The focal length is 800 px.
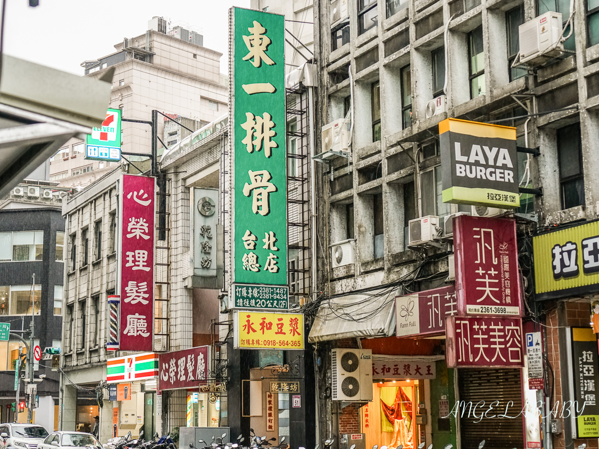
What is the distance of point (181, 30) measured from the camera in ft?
255

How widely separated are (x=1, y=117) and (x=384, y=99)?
1506 cm

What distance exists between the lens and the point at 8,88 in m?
5.49

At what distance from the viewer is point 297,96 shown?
2352 cm

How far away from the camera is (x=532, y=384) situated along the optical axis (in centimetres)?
1460

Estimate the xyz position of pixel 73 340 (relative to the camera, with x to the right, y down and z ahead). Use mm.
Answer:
(-11136, 5721, 39495)

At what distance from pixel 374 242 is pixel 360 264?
2.52 feet

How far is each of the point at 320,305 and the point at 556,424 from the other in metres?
8.36

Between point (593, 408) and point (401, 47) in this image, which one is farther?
point (401, 47)

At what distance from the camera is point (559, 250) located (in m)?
14.0

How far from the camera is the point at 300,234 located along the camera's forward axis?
23079 millimetres

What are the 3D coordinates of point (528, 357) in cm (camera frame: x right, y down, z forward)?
(428, 248, 1485)

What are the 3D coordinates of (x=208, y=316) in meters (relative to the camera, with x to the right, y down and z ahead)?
(-3.36, 3.41, 29.52)

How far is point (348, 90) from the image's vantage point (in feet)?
71.7

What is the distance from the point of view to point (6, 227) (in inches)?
2228

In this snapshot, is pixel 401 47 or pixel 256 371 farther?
pixel 256 371

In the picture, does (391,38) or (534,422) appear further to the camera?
(391,38)

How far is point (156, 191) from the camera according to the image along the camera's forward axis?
29886mm

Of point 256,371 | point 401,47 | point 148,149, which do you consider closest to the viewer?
point 401,47

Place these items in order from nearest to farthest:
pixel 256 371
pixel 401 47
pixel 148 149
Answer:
1. pixel 401 47
2. pixel 256 371
3. pixel 148 149

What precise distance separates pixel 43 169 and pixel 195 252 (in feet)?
158

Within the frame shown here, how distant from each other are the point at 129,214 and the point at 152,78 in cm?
4631

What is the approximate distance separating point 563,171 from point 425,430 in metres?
9.43
